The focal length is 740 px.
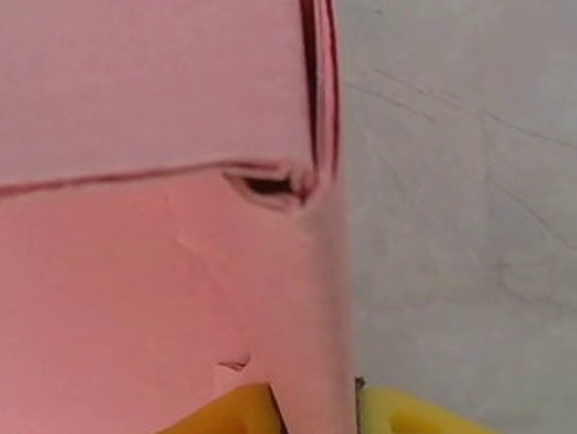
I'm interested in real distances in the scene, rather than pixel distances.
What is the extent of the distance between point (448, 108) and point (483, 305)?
51 mm

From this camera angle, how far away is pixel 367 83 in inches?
7.55

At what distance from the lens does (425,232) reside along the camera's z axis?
183 millimetres

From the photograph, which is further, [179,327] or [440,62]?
[440,62]

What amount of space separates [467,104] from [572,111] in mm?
27

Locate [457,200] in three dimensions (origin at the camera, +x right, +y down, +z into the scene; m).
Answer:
(0.042, -0.004, 0.183)

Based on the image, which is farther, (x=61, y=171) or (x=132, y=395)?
(x=132, y=395)

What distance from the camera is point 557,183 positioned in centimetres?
18.2

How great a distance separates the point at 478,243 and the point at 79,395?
3.82 inches

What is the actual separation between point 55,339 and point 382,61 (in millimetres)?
107

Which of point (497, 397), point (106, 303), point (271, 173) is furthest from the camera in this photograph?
point (497, 397)

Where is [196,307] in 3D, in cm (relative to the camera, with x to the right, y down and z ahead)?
(-1.7, 1.6, 13.7)

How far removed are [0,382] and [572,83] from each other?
15.1 cm

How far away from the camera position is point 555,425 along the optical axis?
0.17 meters

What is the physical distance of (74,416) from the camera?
15.4 cm

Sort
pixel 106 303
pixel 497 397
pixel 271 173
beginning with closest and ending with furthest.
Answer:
pixel 271 173
pixel 106 303
pixel 497 397

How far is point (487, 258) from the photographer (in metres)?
0.18

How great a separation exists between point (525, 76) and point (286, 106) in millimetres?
146

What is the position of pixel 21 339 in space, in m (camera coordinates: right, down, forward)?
(-0.049, 0.022, 0.140)

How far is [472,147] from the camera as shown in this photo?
0.610 ft

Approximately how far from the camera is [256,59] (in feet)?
0.21

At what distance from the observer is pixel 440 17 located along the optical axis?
0.637 feet

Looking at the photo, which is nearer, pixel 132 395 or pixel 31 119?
pixel 31 119
